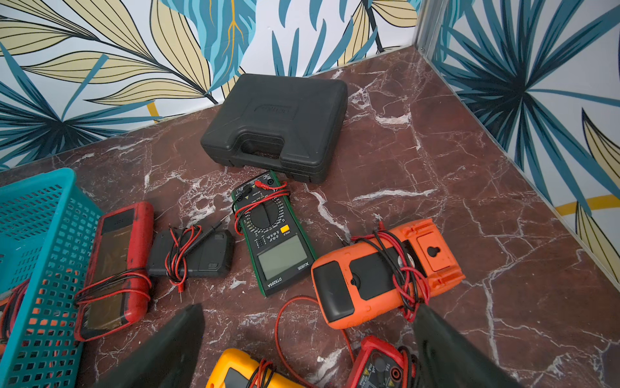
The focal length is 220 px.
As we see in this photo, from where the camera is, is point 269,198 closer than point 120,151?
Yes

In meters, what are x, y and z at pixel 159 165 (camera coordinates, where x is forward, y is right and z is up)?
(0.469, -0.313, 0.051)

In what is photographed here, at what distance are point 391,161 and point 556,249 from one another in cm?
23.1

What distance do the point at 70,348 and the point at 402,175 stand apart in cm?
53.1

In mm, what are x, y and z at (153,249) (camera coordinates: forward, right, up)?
(331, -231, -83)

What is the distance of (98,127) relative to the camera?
0.549 metres

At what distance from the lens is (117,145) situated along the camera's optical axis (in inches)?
20.71

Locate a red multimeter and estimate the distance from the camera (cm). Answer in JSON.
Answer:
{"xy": [114, 268], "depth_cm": 32.5}

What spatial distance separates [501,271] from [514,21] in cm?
35.0

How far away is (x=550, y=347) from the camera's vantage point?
9.40 inches

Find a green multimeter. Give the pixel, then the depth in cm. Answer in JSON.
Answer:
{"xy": [274, 235], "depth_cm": 31.8}

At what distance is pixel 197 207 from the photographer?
40.2 cm

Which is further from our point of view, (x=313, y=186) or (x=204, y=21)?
(x=204, y=21)

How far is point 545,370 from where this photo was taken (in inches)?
9.10

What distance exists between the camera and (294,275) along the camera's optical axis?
0.954 feet

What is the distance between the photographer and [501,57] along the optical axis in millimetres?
370

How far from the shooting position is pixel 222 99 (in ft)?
1.841

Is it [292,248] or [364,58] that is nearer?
[292,248]

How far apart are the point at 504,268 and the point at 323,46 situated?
51.6 cm

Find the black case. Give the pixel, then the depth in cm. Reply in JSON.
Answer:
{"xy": [278, 124], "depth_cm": 37.2}
